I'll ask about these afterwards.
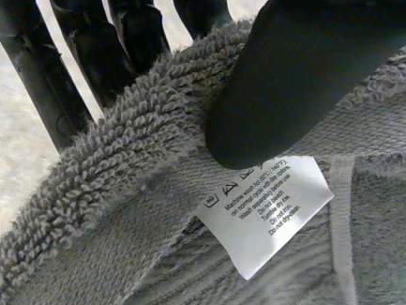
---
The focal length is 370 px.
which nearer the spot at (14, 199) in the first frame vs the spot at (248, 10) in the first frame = spot at (14, 199) in the first frame
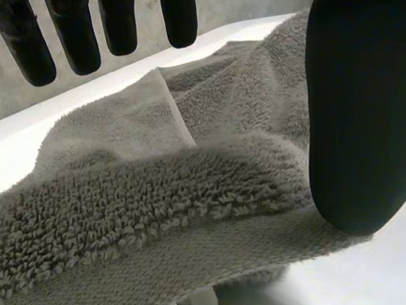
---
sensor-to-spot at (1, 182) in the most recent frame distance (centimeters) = 39.3
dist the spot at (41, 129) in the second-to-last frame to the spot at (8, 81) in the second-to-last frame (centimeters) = 8.9
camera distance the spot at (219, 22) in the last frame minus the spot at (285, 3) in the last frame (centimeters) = -19.2
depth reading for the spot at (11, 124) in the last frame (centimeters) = 59.7
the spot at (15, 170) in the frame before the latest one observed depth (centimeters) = 56.1
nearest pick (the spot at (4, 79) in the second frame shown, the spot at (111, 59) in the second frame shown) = spot at (4, 79) in the second frame shown
